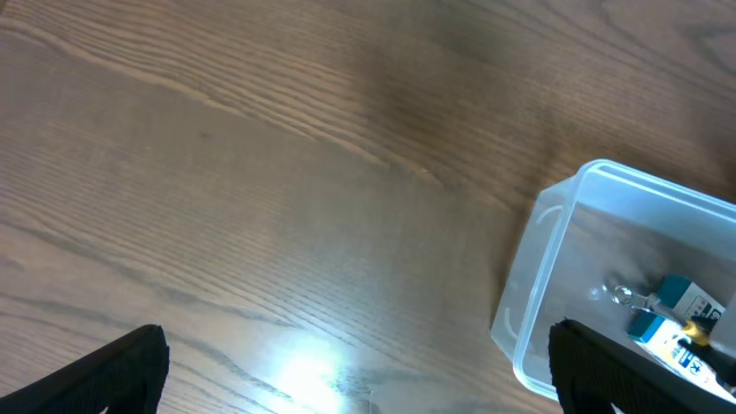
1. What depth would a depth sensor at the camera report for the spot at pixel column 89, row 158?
~386 mm
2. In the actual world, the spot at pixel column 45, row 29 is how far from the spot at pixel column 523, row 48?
~515 mm
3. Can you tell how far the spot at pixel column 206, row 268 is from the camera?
~376 mm
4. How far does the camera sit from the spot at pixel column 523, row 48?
~397 mm
